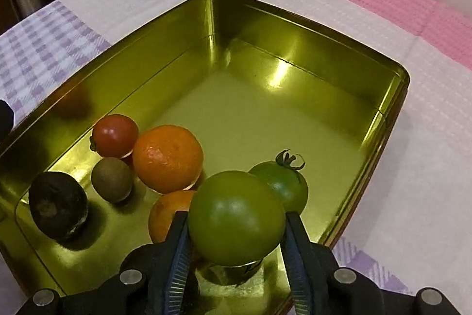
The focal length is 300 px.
1. Sweeping across the image from its left edge, which of the green tomato at (235, 215) or the red-orange tomato at (114, 135) would the gripper draw level with first?
The red-orange tomato
2. Suppose the picture is reflected across a vertical line. Would the red-orange tomato at (114, 135) then sit to the right or left of the green tomato at (235, 215)?
Right
3. Pulled directly away from the camera, would the green tomato at (235, 215) lead the way ahead of the red-orange tomato at (114, 135)?
No
